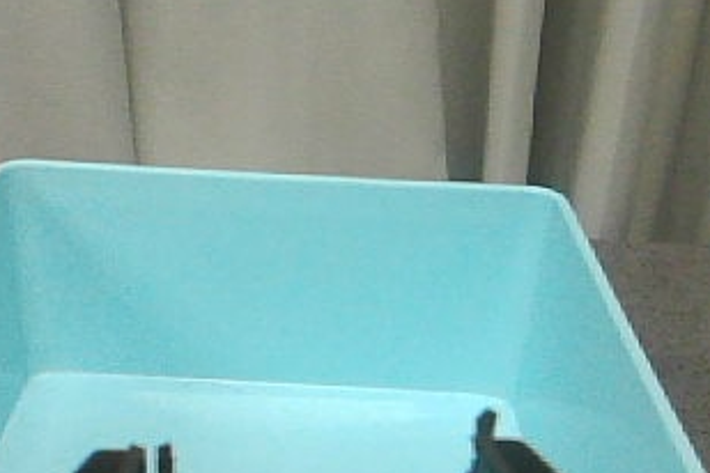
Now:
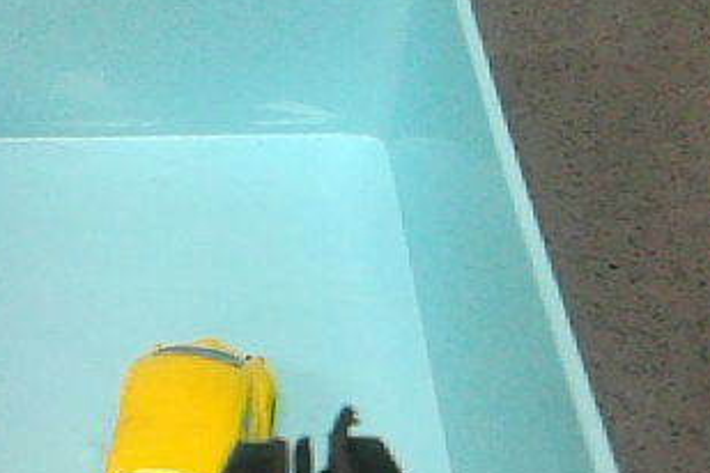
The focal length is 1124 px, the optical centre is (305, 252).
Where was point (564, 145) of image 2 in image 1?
hidden
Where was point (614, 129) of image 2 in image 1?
out of view
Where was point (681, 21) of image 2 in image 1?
out of view
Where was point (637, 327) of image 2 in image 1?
out of view
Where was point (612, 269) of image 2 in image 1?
out of view
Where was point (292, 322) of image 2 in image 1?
out of view
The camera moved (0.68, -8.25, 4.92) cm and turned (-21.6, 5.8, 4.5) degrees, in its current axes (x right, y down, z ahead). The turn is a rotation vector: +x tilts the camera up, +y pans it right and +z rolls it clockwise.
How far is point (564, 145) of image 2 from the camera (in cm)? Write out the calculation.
In image 1: hidden, so can't triangulate
Depth ≈ 45.9 cm
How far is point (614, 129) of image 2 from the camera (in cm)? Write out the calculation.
In image 1: out of view, so can't triangulate
Depth ≈ 46.7 cm
